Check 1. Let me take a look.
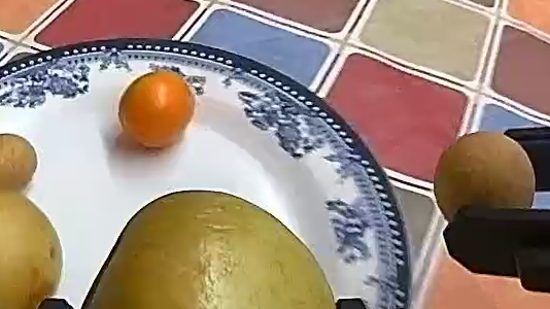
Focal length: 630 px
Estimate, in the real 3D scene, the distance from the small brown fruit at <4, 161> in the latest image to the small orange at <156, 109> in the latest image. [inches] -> 2.6 inches.
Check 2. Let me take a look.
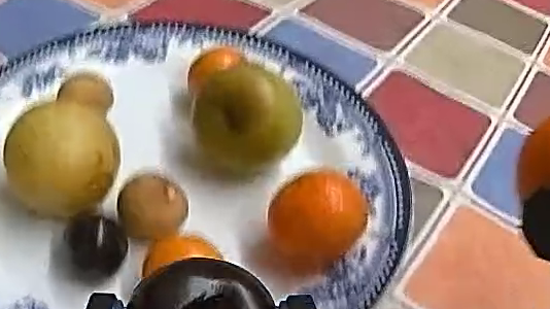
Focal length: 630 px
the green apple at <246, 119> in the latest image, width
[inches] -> 1.8 inches.
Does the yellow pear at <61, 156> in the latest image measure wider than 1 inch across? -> Yes.
